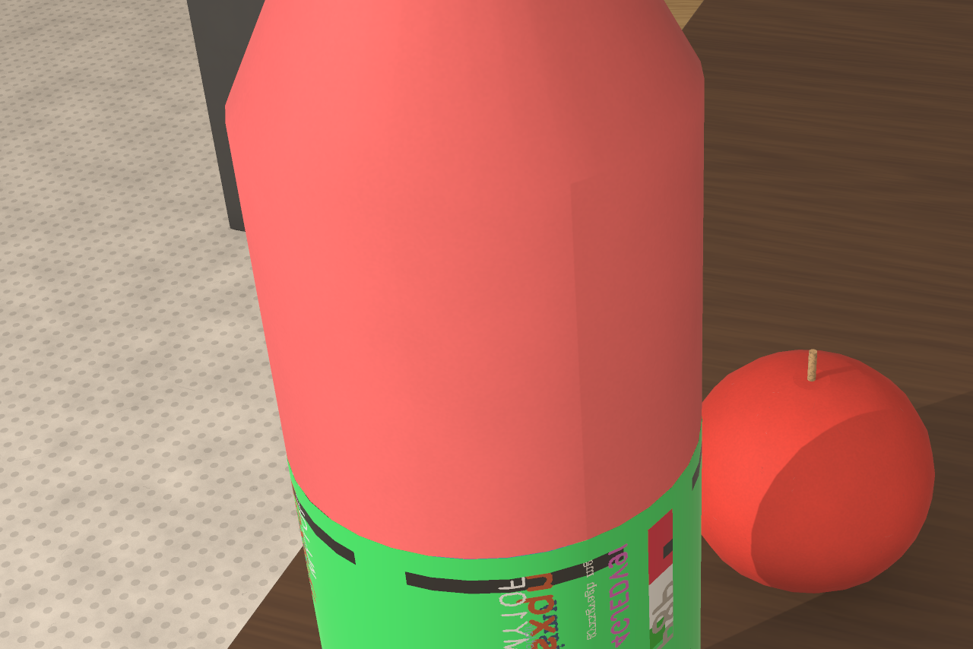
<question>Depth estimate for the spot at x=753, y=58, please.</question>
<answer>About 82.5 centimeters.</answer>
<question>How far is the spot at x=969, y=112 from me, looking through this camera?</question>
<answer>Roughly 75.7 centimeters from the viewpoint.</answer>
<question>Give me the depth of the spot at x=793, y=156.</question>
<answer>73.3 centimeters from the camera.</answer>
<question>Along the camera's viewing axis, how much farther is the spot at x=20, y=618 than the spot at x=334, y=512?</question>
<answer>by 114.4 centimeters</answer>
<question>In three-dimensional space, how far apart are the spot at x=969, y=112 and the spot at x=334, y=512?</question>
<answer>Somewhere around 54.5 centimeters.</answer>
<question>Determine the distance from the spot at x=76, y=512 to the spot at x=230, y=194.</question>
<answer>Roughly 55.3 centimeters in a straight line.</answer>
